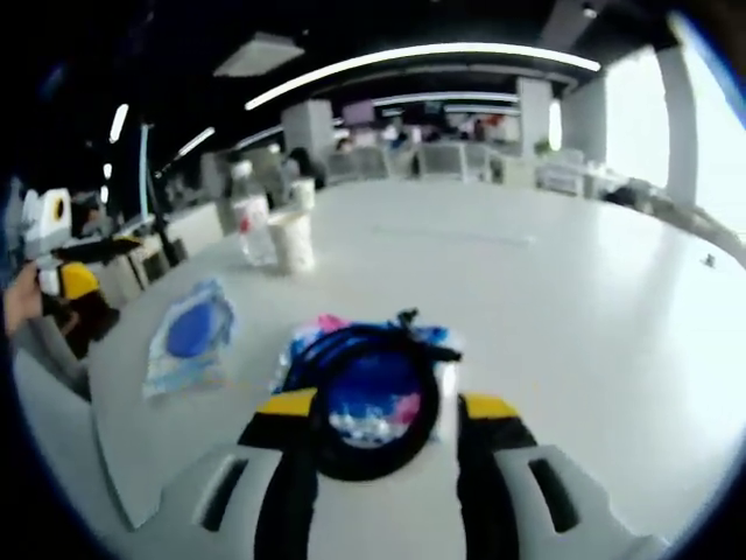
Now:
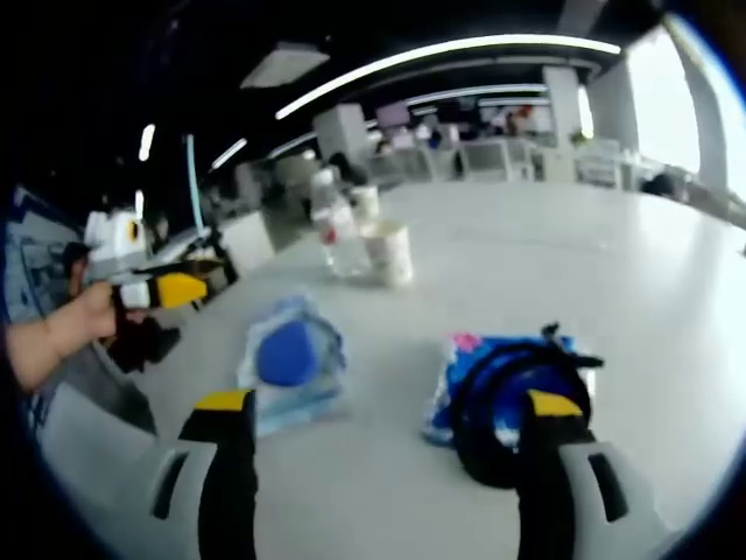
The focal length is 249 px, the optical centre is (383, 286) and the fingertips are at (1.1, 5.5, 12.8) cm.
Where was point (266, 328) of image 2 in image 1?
[181, 308]
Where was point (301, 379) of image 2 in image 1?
[194, 352]
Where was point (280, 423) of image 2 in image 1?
[167, 387]
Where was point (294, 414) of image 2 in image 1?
[180, 380]
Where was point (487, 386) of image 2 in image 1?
[319, 367]
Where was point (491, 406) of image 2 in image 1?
[327, 389]
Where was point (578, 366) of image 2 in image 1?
[434, 359]
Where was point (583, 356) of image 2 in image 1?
[436, 346]
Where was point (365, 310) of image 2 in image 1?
[263, 294]
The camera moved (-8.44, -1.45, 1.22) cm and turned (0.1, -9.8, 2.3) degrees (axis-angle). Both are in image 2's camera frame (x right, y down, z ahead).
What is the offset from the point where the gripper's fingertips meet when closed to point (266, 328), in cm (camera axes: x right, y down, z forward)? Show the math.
Same point in image 1: (181, 308)
Lens distortion: too large to triangulate
Depth by eye ≈ 31.5 cm
Right of the camera ≈ -16.3 cm
Down from the camera ≈ 5.9 cm
From the fingertips = (right, down, depth) - fingertips = (-16.3, 5.9, 31.5) - (1.1, 5.5, 12.8) = (-17.4, 0.4, 18.7) cm
Between the fingers? no
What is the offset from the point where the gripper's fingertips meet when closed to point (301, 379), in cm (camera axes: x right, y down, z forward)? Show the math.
Same point in image 1: (194, 352)
Lens distortion: too large to triangulate
Depth by eye ≈ 22.3 cm
Right of the camera ≈ -8.1 cm
Down from the camera ≈ 9.2 cm
From the fingertips = (right, down, depth) - fingertips = (-8.1, 9.2, 22.3) - (1.1, 5.5, 12.8) = (-9.2, 3.7, 9.5) cm
Between the fingers? no
